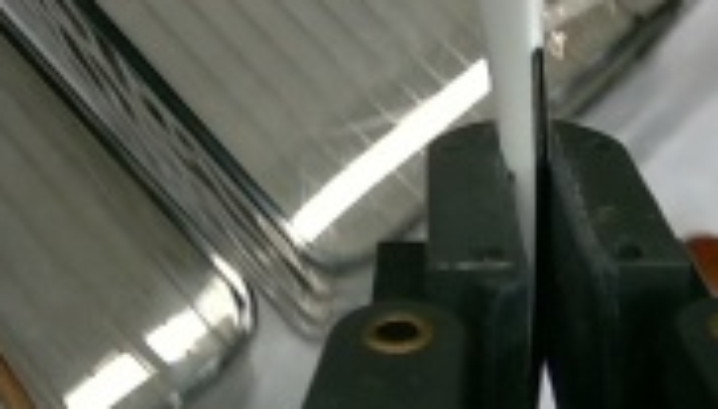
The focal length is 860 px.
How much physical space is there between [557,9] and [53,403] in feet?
0.599

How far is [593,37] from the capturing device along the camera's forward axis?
266mm

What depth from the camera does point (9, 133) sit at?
0.797 feet

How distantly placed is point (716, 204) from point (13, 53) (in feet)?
0.689

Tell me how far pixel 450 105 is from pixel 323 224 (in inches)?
2.11

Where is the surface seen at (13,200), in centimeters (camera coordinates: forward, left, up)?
(23.7, 9.0, 0.2)

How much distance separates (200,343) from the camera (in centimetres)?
22.8

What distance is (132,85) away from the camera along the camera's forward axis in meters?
0.176

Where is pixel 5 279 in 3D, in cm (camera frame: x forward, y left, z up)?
(23.0, 8.8, -1.8)

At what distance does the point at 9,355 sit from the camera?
22.4cm

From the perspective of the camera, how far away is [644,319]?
6.7cm

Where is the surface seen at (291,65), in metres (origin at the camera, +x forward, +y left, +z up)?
(0.256, 0.019, 0.041)

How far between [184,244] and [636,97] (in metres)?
0.143

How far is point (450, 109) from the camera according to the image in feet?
0.839

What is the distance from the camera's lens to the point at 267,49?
257 mm

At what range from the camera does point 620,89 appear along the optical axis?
0.265m
